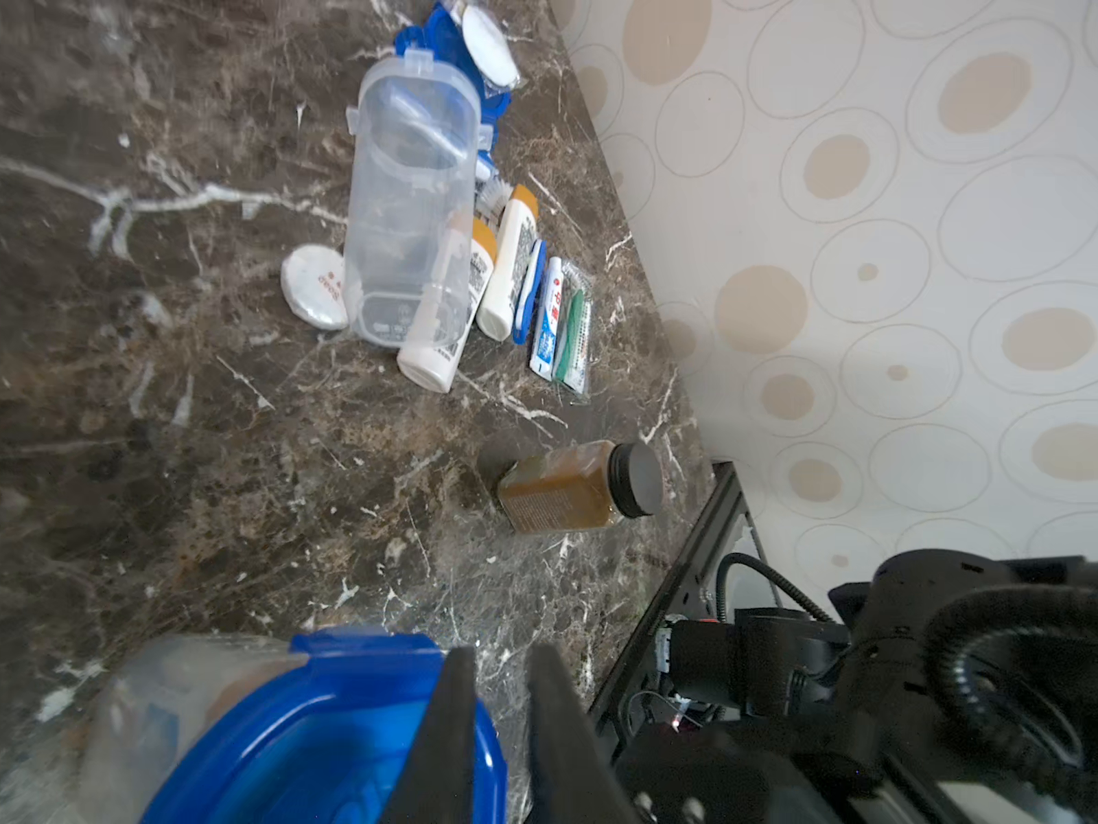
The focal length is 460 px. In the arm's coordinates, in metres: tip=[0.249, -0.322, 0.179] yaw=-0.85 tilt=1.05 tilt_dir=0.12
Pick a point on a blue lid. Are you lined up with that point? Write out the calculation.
Blue lid: pixel (316, 735)
Going straight down, the gripper lands at: (422, 658)
Error right in the picture ≈ -0.028 m
Error up in the picture ≈ -0.009 m
Picture right, in the arm's axes = (cos(yaw), sin(yaw)) = (cos(-0.85), sin(-0.85)) = (0.660, -0.751)
Picture up, in the arm's axes = (-sin(yaw), cos(yaw)) = (0.751, 0.660)
Move = error right × picture right + error up × picture up = -0.028 × (0.660, -0.751) + (-0.009) × (0.751, 0.660) = (-0.025, 0.015) m
Goal = tip + move = (0.249, -0.322) + (-0.025, 0.015) = (0.224, -0.307) m
Length of the move = √((-0.025)² + 0.015²) = 0.029 m
Lined up (within 0.02 m)? 0.029 ≥ 0.02, so no
